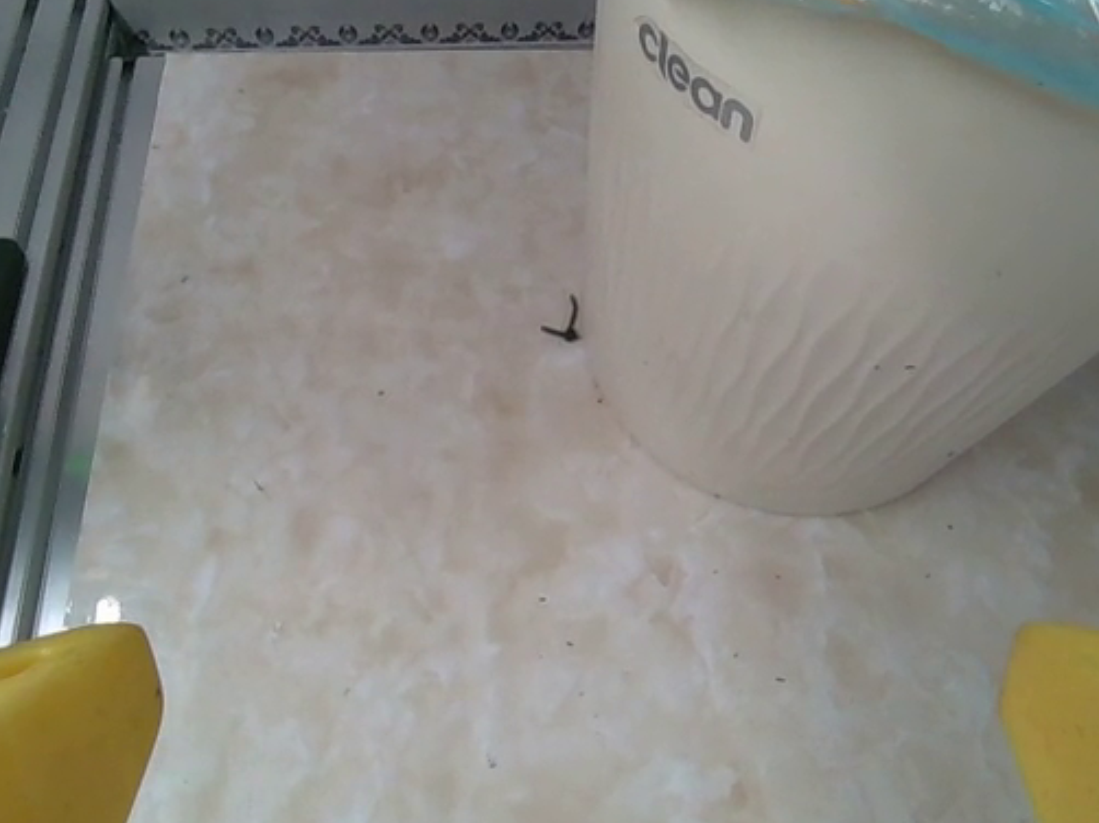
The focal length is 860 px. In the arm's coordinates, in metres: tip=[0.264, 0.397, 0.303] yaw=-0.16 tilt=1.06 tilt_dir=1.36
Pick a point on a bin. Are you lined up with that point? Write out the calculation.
Bin: at (863, 239)
Where the gripper would land, going straight down: below the image
Offset right in the image ~ 0.087 m
Offset up in the image ~ 0.135 m
Image right, in the arm's axes = (cos(yaw), sin(yaw)) = (cos(-0.16), sin(-0.16)) = (0.987, -0.159)
Image up, in the arm's axes = (-sin(yaw), cos(yaw)) = (0.159, 0.987)
Move = offset right * image right + offset up * image up = 0.087 * (0.987, -0.159) + 0.135 * (0.159, 0.987) = (0.107, 0.119) m
Goal = tip + move = (0.264, 0.397) + (0.107, 0.119) = (0.371, 0.516) m
Distance to move = sqrt(0.107**2 + 0.119**2) = 0.160 m
Lined up (within 0.02 m)? 0.160 >= 0.02, so no
